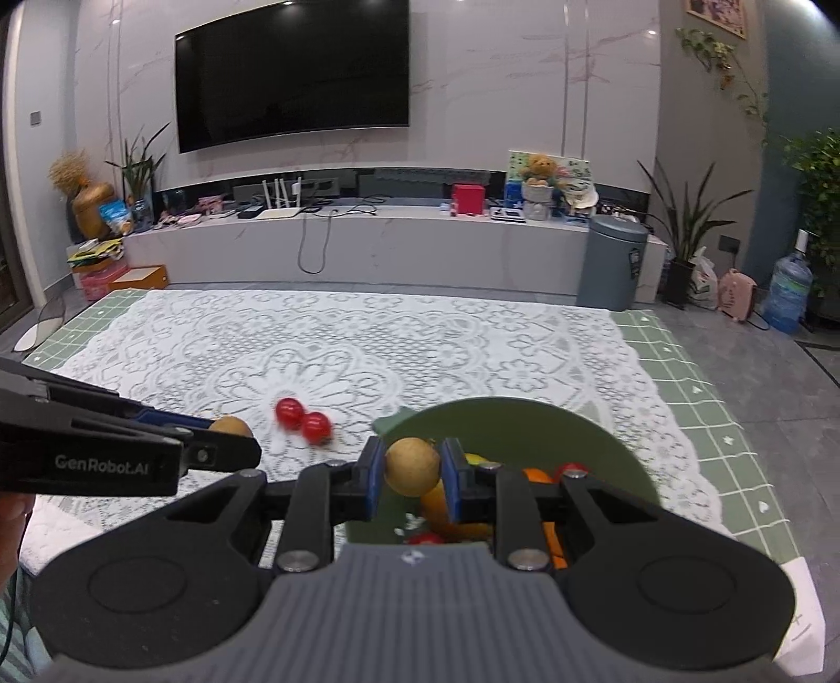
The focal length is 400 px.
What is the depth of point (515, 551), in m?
0.059
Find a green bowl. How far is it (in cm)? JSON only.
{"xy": [520, 432], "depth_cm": 29.2}
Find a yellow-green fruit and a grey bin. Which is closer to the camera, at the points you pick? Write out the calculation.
Yellow-green fruit: pixel (412, 463), depth ≈ 14.2 cm
Grey bin: pixel (617, 242), depth ≈ 129.0 cm
Depths: 14.2 < 129.0
Closer to the camera: yellow-green fruit
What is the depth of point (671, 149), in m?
1.432
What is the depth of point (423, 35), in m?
1.326
